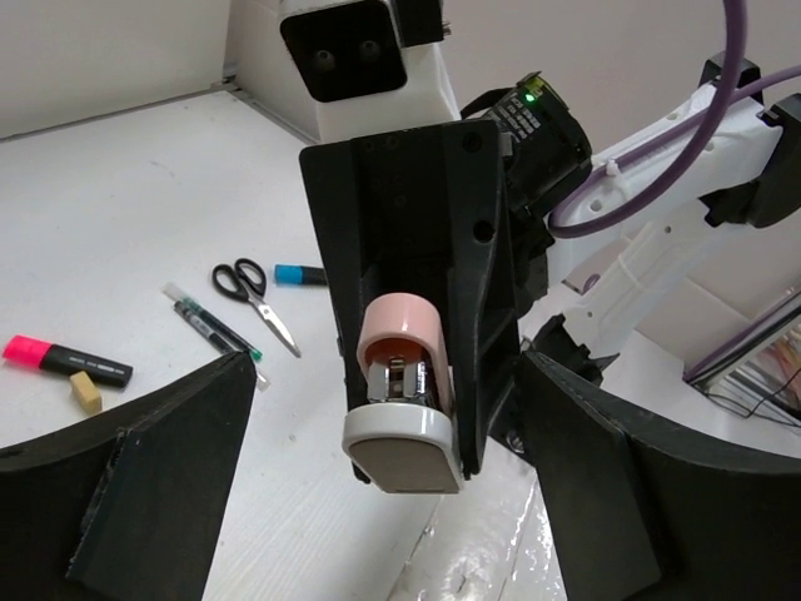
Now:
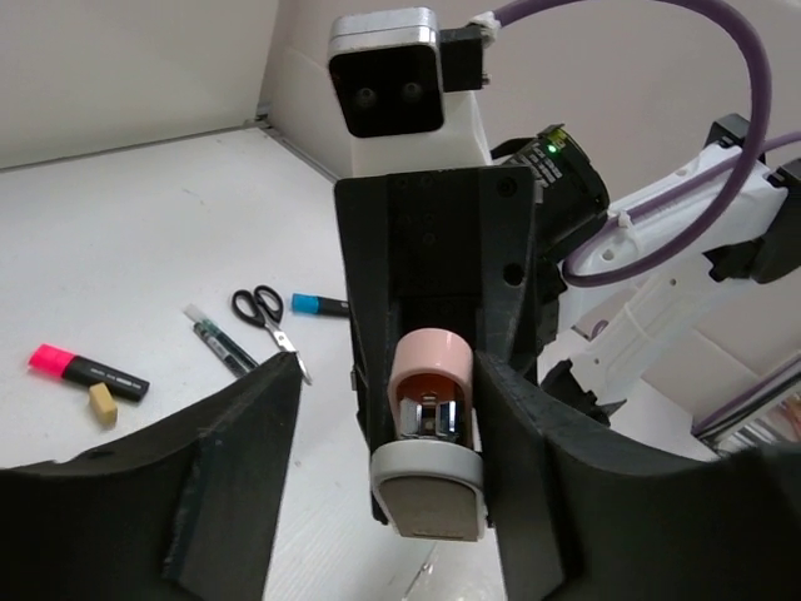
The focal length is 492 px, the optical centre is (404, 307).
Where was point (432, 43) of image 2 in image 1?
moved
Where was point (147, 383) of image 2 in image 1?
[130, 368]
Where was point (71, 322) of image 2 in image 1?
[45, 310]
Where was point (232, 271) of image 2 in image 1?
[210, 245]
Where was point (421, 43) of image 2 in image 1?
moved
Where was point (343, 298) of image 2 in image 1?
[322, 267]
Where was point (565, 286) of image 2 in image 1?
[552, 239]
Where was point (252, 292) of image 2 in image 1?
[232, 266]
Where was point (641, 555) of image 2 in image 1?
on the gripper
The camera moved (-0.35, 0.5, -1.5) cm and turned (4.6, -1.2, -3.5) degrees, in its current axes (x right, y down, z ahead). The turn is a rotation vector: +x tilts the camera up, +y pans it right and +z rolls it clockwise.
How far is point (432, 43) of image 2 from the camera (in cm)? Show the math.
Same point in image 1: it moved, so can't triangulate
Estimated depth ≈ 17.1 cm
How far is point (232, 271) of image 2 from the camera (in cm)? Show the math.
Same point in image 1: (210, 245)
Lens distortion: small
With the camera's turn undone = (210, 245) rotated by (-4.6, 1.2, 3.5) degrees = (226, 274)
Parallax in x = 226 − 232 = -6 px, too small to triangulate
Estimated depth ≈ 65.8 cm
